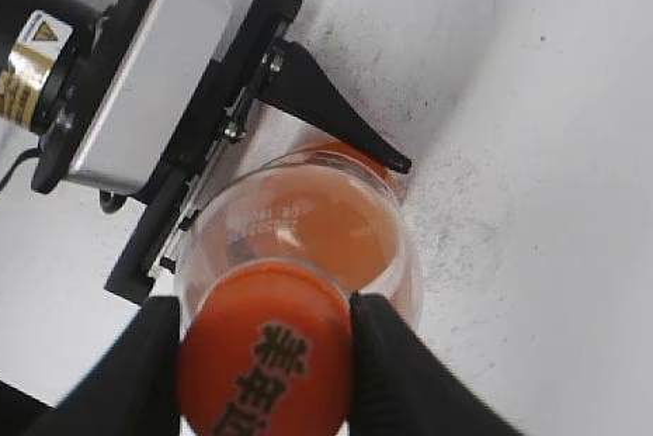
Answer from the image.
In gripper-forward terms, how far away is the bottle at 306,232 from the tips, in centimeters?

3 cm.

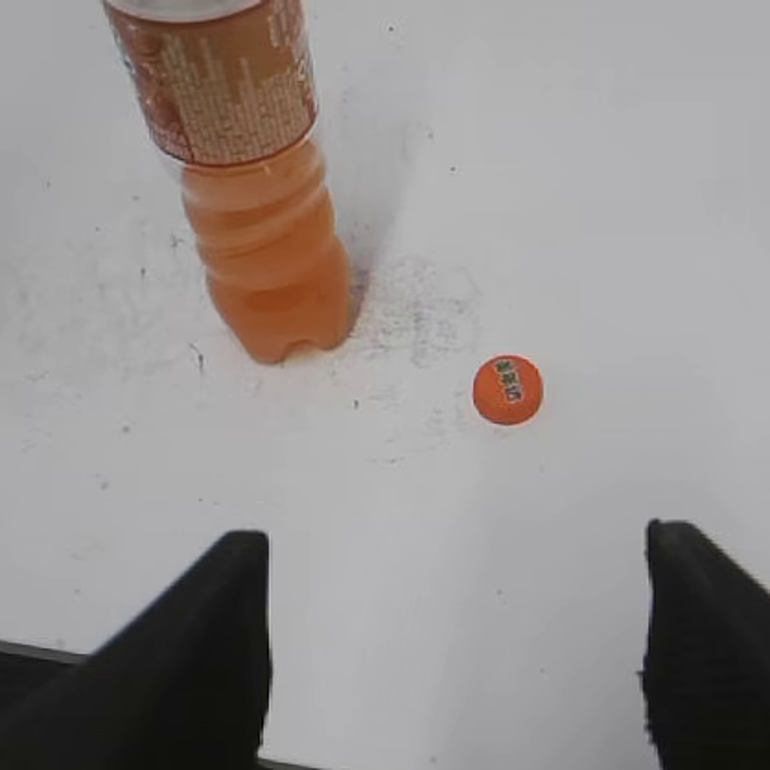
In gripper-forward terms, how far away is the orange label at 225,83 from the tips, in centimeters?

19 cm.

